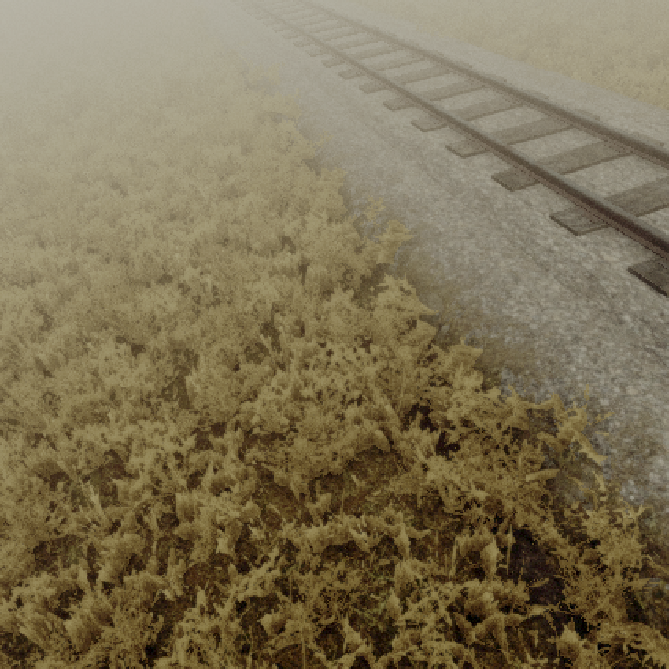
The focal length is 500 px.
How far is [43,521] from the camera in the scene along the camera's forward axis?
4.42 meters

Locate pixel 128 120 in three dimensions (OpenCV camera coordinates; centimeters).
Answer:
(-478, -497, 1093)

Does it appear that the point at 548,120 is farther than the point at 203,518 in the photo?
Yes

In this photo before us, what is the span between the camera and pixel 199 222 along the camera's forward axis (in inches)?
309

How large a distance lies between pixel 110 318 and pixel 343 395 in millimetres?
2998

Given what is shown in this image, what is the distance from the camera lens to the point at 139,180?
357 inches

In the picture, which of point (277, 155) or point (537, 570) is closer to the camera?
point (537, 570)

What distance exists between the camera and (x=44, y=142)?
10.8 m

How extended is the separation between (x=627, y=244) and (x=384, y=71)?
766 centimetres

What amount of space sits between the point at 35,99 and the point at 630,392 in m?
17.5

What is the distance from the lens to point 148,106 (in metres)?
11.5

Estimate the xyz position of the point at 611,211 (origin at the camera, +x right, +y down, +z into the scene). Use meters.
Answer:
(3.20, -1.46, 5.91)

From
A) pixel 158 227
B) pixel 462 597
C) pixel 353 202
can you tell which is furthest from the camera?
pixel 158 227

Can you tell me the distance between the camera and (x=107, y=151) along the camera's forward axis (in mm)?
9842

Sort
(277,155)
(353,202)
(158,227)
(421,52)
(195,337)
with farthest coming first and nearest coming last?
1. (421,52)
2. (277,155)
3. (158,227)
4. (353,202)
5. (195,337)

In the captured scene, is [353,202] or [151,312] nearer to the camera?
[151,312]

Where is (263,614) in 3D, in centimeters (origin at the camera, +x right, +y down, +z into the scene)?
(-56, 212, 411)

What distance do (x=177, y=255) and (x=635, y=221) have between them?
5.77 meters

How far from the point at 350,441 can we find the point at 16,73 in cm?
1843

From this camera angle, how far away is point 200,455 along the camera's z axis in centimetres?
480

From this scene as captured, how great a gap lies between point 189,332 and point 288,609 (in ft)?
10.6

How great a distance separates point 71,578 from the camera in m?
4.21

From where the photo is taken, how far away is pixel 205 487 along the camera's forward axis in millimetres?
4514
